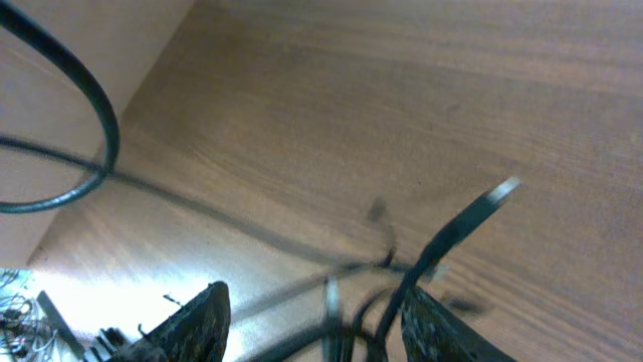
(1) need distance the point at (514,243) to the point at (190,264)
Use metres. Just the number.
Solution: 0.460
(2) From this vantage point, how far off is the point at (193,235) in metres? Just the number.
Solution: 0.545
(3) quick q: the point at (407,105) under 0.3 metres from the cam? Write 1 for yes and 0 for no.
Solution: 0
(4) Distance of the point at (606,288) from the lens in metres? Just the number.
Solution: 0.305
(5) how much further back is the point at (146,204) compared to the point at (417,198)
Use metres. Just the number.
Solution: 0.214
